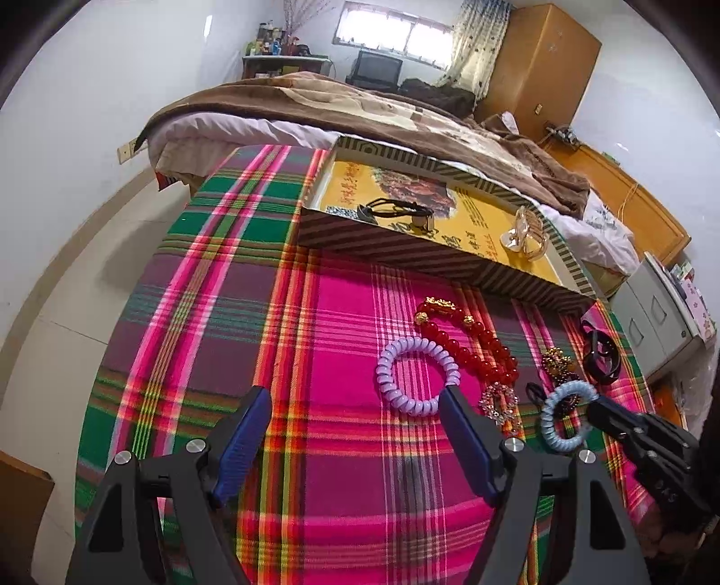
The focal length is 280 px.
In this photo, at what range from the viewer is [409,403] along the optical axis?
0.143m

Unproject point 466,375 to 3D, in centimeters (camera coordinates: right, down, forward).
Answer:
(7.3, 4.0, 17.1)

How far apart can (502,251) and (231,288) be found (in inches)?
11.04

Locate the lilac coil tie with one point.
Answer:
[412,375]

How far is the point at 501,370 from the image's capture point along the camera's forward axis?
0.179m

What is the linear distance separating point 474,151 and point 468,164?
0.982ft

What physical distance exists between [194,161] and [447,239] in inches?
25.62

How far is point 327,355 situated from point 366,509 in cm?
8.8

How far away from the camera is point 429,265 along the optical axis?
21.5 cm

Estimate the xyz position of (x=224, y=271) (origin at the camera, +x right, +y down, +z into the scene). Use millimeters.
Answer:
(-94, -31, 179)

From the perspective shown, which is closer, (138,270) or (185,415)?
(185,415)

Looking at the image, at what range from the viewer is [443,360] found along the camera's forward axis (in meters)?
0.167

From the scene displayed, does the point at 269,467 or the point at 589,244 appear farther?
the point at 589,244

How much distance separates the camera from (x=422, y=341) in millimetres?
171

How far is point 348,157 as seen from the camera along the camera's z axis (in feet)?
1.137

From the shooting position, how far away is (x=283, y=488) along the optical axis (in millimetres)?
107

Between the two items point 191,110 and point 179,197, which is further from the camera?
point 179,197

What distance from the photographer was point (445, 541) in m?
0.101
